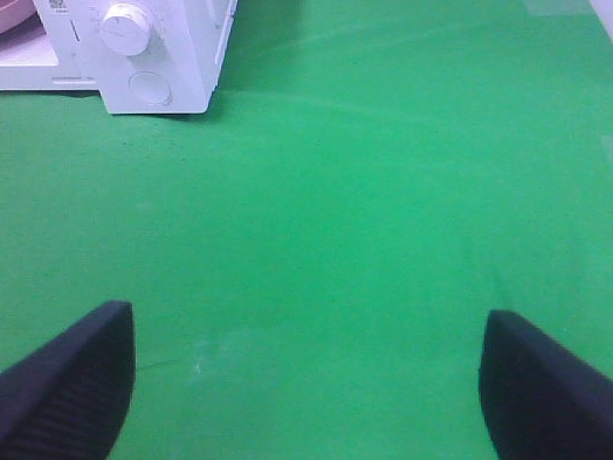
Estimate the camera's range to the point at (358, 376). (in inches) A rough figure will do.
15
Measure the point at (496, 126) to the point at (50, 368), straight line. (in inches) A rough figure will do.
20
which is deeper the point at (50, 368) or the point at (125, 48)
point at (125, 48)
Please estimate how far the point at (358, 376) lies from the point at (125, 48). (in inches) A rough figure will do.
12
